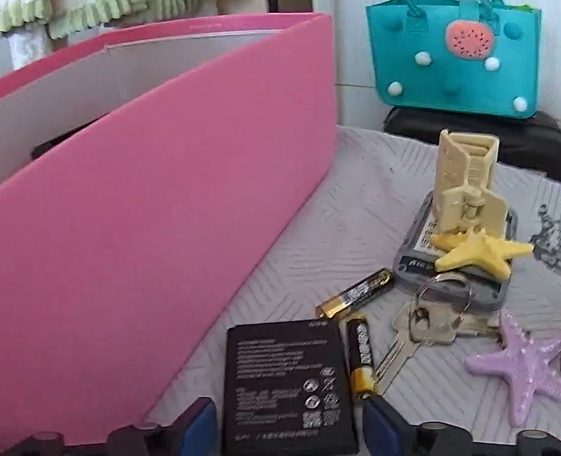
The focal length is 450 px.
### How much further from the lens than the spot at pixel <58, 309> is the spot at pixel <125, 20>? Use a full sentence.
Seen from the camera, the spot at pixel <125, 20> lies further off than the spot at pixel <58, 309> by about 80.5 cm.

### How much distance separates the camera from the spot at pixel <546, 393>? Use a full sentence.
In this image, the depth of the spot at pixel <546, 393> is roughly 15.3 cm.

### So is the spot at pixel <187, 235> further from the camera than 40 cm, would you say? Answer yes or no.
no

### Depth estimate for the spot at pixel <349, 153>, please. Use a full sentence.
Judging by eye, the spot at pixel <349, 153> is 34.0 cm from the camera.

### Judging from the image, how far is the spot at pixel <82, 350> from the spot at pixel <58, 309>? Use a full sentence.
The actual distance between the spot at pixel <82, 350> and the spot at pixel <58, 309> is close to 1.7 cm.

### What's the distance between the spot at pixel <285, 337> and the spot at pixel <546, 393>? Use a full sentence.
As the crow flies, the spot at pixel <285, 337> to the spot at pixel <546, 393> is 11.4 cm.

